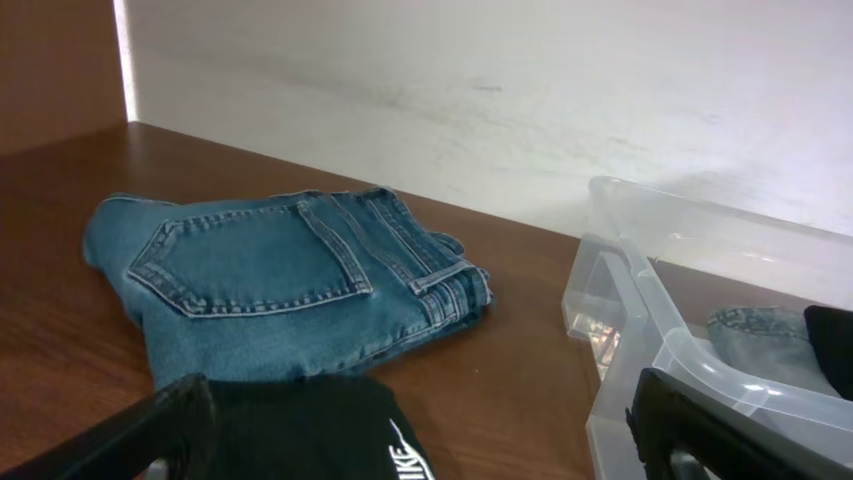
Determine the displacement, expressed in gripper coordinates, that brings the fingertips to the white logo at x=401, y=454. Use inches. In the end effector's own frame, reaching the white logo at x=401, y=454 takes a move of 0.6 in left, 5.5 in down and 3.6 in forward.
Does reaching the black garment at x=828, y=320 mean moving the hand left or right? For the black garment at x=828, y=320, it's right.
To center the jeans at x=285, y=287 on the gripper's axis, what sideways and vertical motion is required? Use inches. To line the gripper up with the jeans at x=285, y=287 in its own frame, it should move 4.0 in left and 3.7 in down.
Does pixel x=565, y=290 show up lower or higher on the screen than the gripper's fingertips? Pixel x=565, y=290 is higher in the photo.
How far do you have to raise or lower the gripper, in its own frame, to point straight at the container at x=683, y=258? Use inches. The gripper's vertical error to the container at x=683, y=258, expressed in its own frame, is 5.1 in down.
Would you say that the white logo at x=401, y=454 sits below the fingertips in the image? Yes.
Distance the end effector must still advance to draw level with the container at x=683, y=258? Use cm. Around 30.5 cm forward.
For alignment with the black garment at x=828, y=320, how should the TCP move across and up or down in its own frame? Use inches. The gripper should go 13.4 in right and 5.8 in down.
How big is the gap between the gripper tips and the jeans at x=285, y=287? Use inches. I'd put it at 9.4 in.
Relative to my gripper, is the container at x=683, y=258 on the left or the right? Looks like right.
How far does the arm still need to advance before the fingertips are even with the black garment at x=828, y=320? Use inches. 8.9 in from the fingertips.
